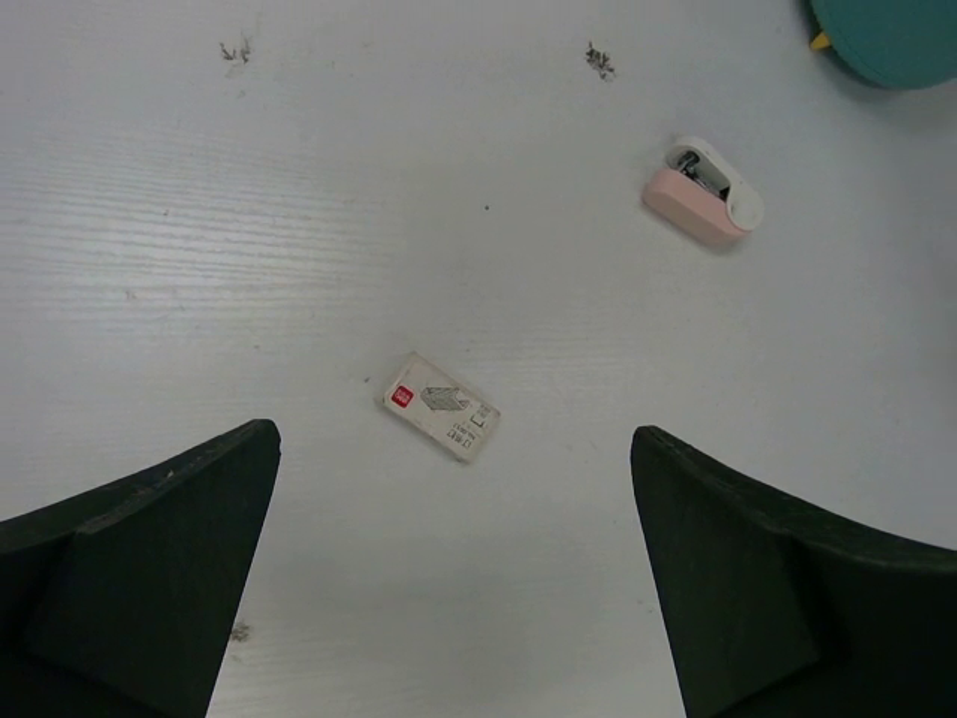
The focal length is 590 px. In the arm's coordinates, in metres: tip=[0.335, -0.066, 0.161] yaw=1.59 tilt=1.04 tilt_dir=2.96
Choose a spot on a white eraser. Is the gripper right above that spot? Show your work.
White eraser: at (423, 395)
Going straight down, the gripper lands at: (369, 437)
Offset right in the picture: about 0.023 m
Offset up in the picture: about 0.020 m
Picture right, in the arm's axes = (cos(yaw), sin(yaw)) = (cos(1.59), sin(1.59)) = (-0.019, 1.000)
Picture up, in the arm's axes = (-sin(yaw), cos(yaw)) = (-1.000, -0.019)
Move = offset right * picture right + offset up * picture up = 0.023 * (-0.019, 1.000) + 0.020 * (-1.000, -0.019) = (-0.020, 0.023) m
Goal = tip + move = (0.335, -0.066) + (-0.020, 0.023) = (0.315, -0.043) m
Length of the move = sqrt((-0.020)^2 + 0.023^2) = 0.030 m
Lined up (within 0.02 m)? 0.030 >= 0.02, so no
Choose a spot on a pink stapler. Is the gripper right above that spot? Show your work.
Pink stapler: at (699, 193)
Going straight down, the gripper lands at: (369, 437)
Offset right in the picture: about 0.174 m
Offset up in the picture: about 0.135 m
Picture right, in the arm's axes = (cos(yaw), sin(yaw)) = (cos(1.59), sin(1.59)) = (-0.019, 1.000)
Picture up, in the arm's axes = (-sin(yaw), cos(yaw)) = (-1.000, -0.019)
Move = offset right * picture right + offset up * picture up = 0.174 * (-0.019, 1.000) + 0.135 * (-1.000, -0.019) = (-0.138, 0.171) m
Goal = tip + move = (0.335, -0.066) + (-0.138, 0.171) = (0.197, 0.105) m
Length of the move = sqrt((-0.138)^2 + 0.171^2) = 0.220 m
Lined up (within 0.02 m)? 0.220 >= 0.02, so no
